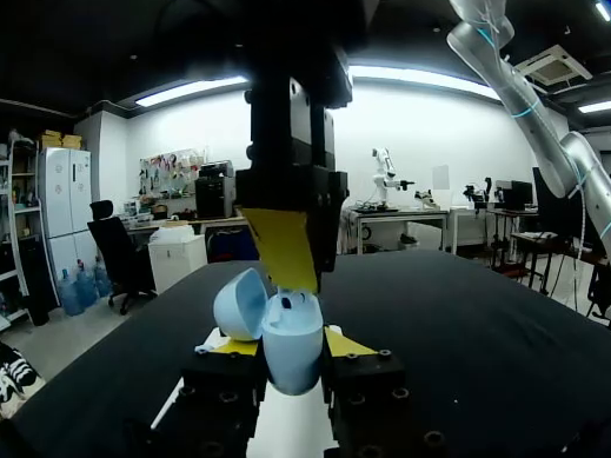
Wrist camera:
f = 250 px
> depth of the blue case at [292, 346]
89 millimetres
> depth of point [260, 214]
73 millimetres
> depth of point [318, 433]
128 millimetres
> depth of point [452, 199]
2996 millimetres
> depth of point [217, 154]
3026 millimetres
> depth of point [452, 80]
2467 millimetres
